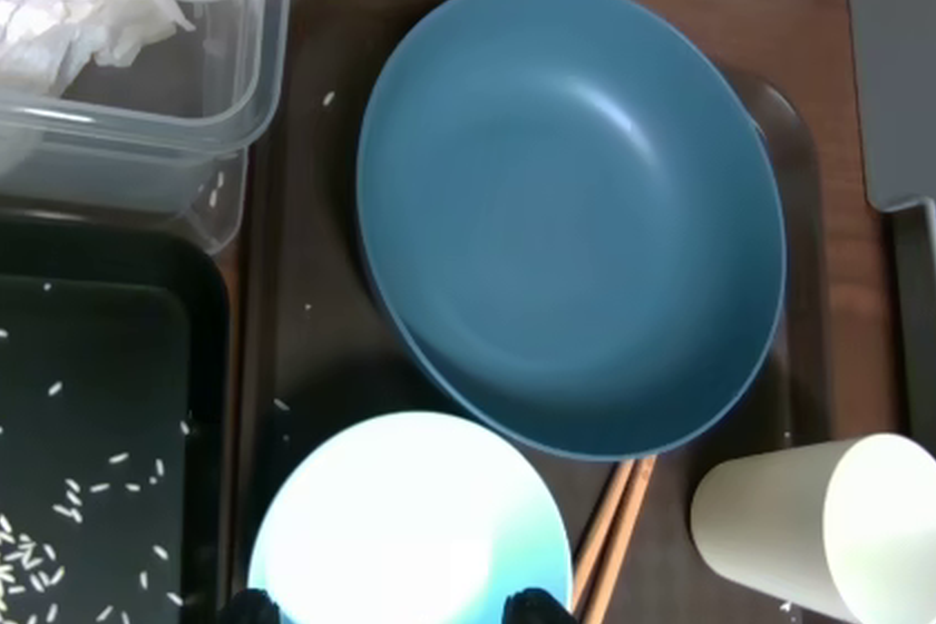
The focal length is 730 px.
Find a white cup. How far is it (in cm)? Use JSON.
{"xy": [830, 527], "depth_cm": 26.4}
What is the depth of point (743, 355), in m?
0.312
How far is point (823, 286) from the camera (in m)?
0.376
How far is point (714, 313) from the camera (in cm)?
33.1
